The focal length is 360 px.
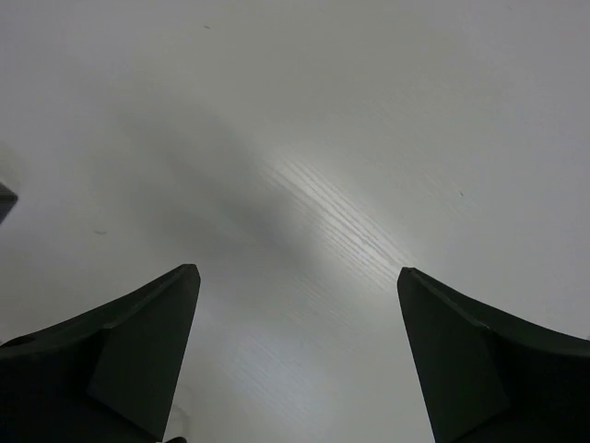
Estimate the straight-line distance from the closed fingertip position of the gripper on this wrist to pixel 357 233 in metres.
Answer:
0.206

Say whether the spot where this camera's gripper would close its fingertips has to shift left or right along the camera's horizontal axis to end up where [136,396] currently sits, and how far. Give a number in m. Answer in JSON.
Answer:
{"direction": "left", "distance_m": 0.041}

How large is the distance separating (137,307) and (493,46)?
0.384 meters

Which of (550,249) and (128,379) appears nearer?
(128,379)

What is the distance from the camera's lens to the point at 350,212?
34.5 centimetres

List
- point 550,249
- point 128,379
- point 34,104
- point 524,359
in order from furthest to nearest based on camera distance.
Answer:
point 550,249
point 34,104
point 128,379
point 524,359

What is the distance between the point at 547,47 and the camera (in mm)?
343

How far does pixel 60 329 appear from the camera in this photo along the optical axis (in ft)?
0.278

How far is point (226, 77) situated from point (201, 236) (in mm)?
149

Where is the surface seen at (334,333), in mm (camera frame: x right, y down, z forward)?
(32, 105, 353)

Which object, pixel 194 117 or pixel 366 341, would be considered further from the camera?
pixel 366 341

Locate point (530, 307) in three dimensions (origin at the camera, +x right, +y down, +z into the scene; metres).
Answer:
(0.230, 0.082, 0.362)

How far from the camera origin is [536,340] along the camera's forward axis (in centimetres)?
7.7

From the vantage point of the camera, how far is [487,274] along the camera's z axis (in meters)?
0.357

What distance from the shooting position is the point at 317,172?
34.1cm

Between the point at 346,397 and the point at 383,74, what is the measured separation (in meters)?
0.314

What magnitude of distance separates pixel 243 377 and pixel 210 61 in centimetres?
30.0

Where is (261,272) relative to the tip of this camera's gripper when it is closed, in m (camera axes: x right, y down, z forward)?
(-0.036, 0.023, 0.196)

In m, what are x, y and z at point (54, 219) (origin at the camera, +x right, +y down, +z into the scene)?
(-0.229, -0.006, 0.333)

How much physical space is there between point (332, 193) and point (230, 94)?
13.1 cm

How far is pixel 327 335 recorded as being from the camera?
1.158 feet

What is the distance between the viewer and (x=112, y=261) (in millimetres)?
338

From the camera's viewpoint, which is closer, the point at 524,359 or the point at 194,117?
the point at 524,359

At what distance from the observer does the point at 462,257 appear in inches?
13.94

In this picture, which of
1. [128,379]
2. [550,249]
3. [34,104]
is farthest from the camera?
[550,249]

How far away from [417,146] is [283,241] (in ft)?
0.511

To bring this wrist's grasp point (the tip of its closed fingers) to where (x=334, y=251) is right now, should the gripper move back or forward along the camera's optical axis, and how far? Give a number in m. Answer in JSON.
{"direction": "forward", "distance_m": 0.198}
